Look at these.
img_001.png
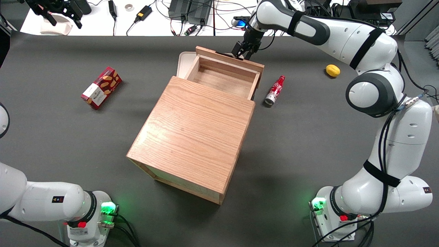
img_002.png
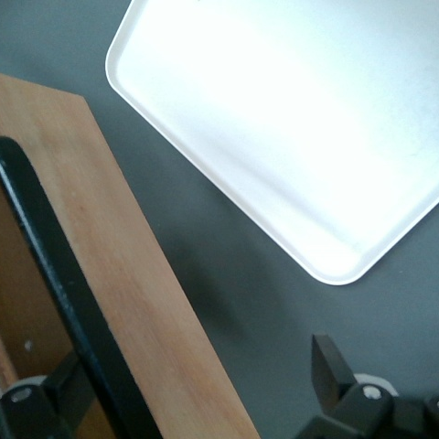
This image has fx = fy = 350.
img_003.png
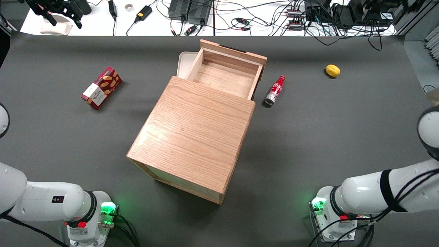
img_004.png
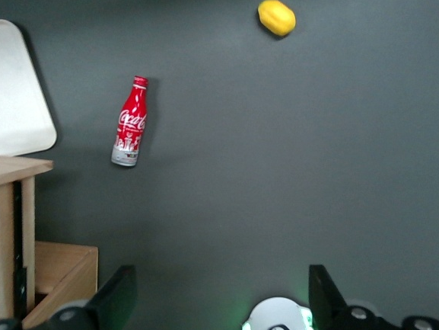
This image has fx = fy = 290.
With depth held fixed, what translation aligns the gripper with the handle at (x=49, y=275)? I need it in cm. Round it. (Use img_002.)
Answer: That's 5 centimetres to the left and 4 centimetres up.
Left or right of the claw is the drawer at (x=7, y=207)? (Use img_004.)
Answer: Left!
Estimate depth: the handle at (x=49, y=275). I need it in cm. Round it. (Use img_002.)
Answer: 12 centimetres, roughly.
